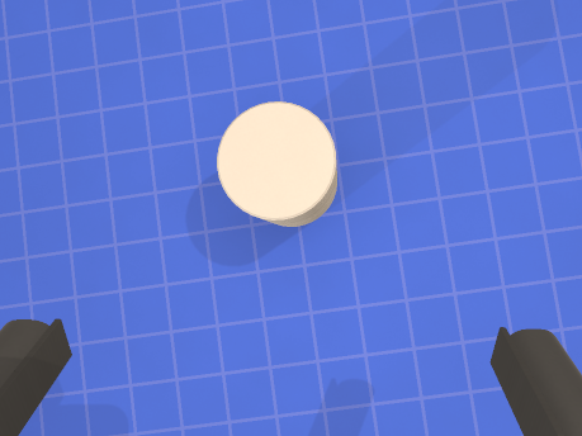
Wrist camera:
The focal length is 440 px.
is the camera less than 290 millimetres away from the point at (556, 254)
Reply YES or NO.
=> YES
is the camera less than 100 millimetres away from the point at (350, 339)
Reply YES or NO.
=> NO
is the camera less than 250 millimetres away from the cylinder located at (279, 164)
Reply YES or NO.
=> YES
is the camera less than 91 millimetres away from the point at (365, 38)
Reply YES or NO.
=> NO
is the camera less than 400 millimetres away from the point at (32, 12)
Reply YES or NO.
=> YES
